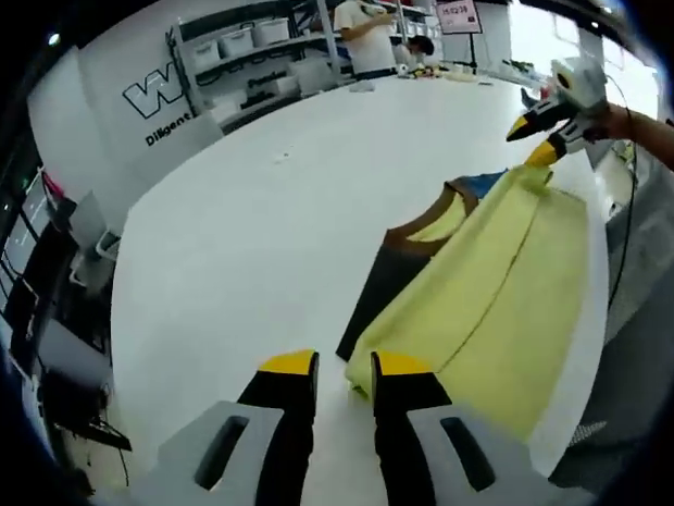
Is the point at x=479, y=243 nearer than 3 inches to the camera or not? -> no
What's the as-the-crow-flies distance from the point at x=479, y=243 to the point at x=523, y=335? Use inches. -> Best guess: 4.1 inches.
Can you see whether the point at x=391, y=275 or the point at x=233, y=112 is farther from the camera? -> The point at x=233, y=112.
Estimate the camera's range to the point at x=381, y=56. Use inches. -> Estimated at 44.1 inches.
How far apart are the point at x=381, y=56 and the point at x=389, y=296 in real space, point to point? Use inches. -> It's about 66.1 inches.
